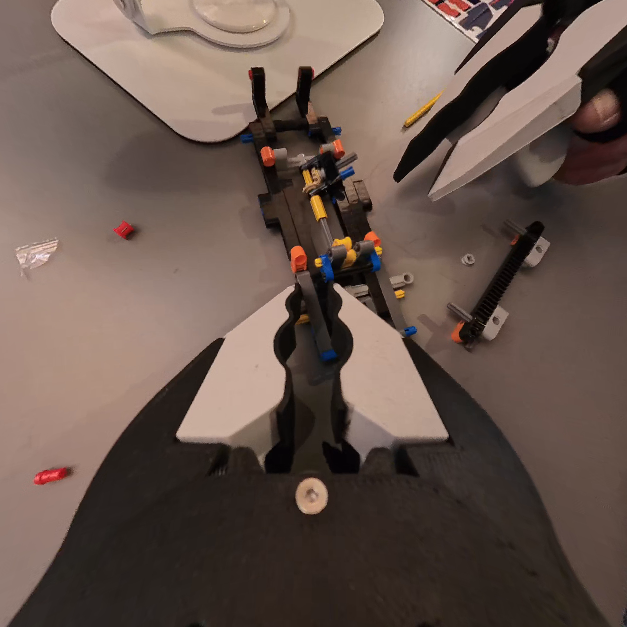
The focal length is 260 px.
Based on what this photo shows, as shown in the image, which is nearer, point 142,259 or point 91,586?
point 91,586

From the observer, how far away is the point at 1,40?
0.18 meters

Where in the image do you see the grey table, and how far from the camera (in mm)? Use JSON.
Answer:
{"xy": [169, 305], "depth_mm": 150}

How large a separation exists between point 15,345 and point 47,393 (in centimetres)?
3.1

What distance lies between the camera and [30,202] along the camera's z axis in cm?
15.5

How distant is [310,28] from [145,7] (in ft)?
0.41

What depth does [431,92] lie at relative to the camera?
0.22 meters

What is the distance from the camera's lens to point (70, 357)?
0.448 ft

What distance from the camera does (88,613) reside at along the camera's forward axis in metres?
0.04

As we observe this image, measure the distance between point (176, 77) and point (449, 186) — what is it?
0.668 feet

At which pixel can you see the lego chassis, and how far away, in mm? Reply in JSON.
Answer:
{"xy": [315, 210], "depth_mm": 165}

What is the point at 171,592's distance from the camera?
0.04 meters

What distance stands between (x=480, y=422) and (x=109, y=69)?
0.959ft

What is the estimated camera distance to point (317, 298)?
0.15 metres

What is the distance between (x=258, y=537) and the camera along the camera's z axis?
4.4cm

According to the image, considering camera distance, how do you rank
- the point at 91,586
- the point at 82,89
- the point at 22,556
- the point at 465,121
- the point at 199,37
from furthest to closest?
the point at 199,37
the point at 82,89
the point at 465,121
the point at 22,556
the point at 91,586

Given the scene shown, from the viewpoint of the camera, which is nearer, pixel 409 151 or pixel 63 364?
pixel 63 364

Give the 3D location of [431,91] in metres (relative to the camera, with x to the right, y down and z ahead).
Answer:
(0.100, -0.187, 0.222)

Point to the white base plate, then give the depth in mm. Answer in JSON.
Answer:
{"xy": [169, 68], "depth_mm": 189}

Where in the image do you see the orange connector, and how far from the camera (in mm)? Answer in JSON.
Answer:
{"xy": [298, 259], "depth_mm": 146}

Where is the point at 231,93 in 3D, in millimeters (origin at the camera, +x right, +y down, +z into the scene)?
(-60, -159, 191)
